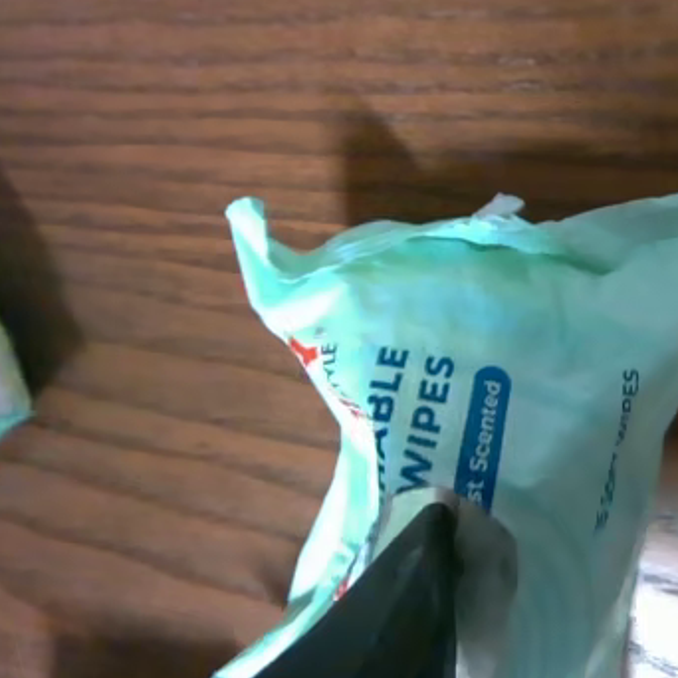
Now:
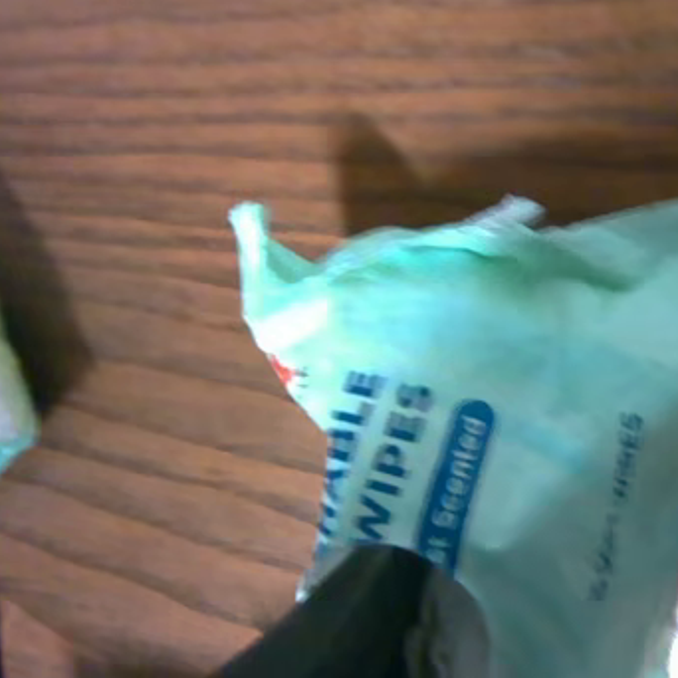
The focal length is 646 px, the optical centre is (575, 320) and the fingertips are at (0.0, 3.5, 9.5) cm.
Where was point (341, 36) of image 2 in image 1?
[336, 42]
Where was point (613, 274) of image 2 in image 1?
[595, 259]
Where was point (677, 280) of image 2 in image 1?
[649, 263]
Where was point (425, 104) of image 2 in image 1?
[413, 104]
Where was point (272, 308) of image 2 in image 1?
[285, 293]
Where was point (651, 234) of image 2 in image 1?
[625, 226]
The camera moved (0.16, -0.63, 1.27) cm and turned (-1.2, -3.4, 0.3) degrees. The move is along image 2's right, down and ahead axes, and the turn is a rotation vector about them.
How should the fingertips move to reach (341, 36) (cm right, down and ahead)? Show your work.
Match in image 1: (336, 42)
Lens distortion: small
With the camera's turn undone = (336, 42) rotated by (1.2, 3.4, -0.3) degrees = (375, 33)
Disparity in x = 375 - 341 = 34 px
Pixels from centre = 375 - 575 = -200 px
Depth = (focal length × move right - pixels from centre × move ahead) / disparity = (646 × 0.16 - (-200) × 1.27) / 34 = (103.36 - (-254)) / 34 = 357.36 / 34 = 10.5 cm
Right of the camera = (x - centre x) × depth / focal length = (341 - 575) × 10.5 / 646 = -3.8 cm
Down from the camera = (y - centre y) × depth / focal length = (36 - 320) × 10.5 / 646 = -4.6 cm
From the fingertips = (right, down, depth) - fingertips = (-3.8, -4.6, 10.5) - (0.0, 3.5, 9.5) = (-3.8, -8.1, 1.0) cm
If I closed now, would that point be between the fingertips? no
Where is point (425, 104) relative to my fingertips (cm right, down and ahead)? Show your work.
Match in image 1: (413, 104)
Lens distortion: small
With the camera's turn undone = (413, 104) rotated by (1.2, 3.4, -0.3) degrees = (451, 93)
Disparity in x = 451 - 425 = 26 px
Pixels from centre = 451 - 575 = -124 px
Depth = (focal length × move right - pixels from centre × move ahead) / disparity = (646 × 0.16 - (-124) × 1.27) / 26 = (103.36 - (-157.48)) / 26 = 260.84 / 26 = 10.0 cm
Right of the camera = (x - centre x) × depth / focal length = (425 - 575) × 10.0 / 646 = -2.3 cm
Down from the camera = (y - centre y) × depth / focal length = (104 - 320) × 10.0 / 646 = -3.3 cm
From the fingertips = (right, down, depth) - fingertips = (-2.3, -3.3, 10.0) - (0.0, 3.5, 9.5) = (-2.3, -6.8, 0.5) cm
If I closed now, would that point be between the fingertips? no
